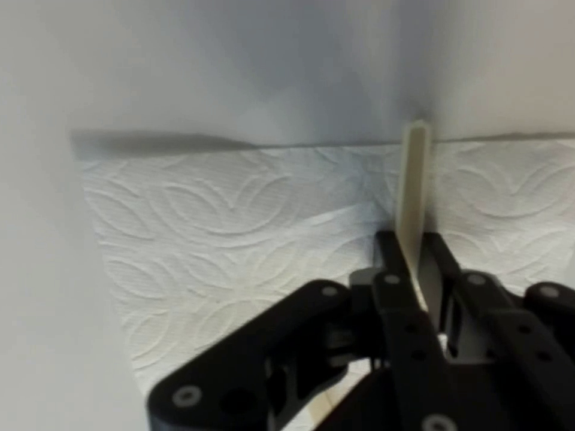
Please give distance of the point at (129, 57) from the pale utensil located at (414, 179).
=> about 10.1 cm
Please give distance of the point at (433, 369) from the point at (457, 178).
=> about 9.0 cm
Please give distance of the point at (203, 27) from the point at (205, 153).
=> about 3.9 cm
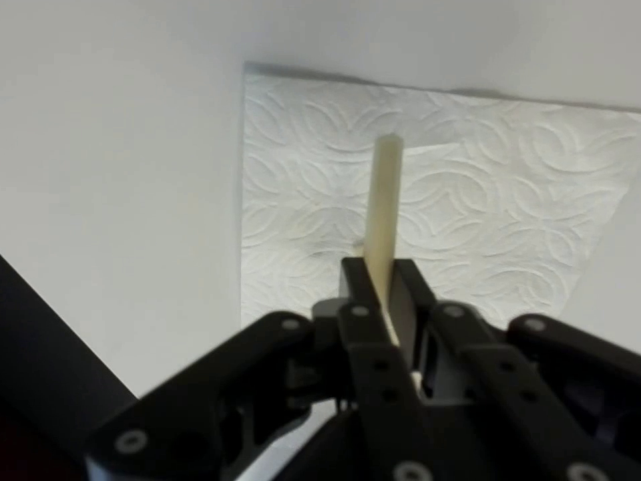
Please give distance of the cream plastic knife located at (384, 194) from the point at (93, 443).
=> about 11.6 cm
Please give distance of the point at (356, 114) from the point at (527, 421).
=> about 16.4 cm
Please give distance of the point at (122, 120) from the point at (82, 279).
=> about 11.2 cm
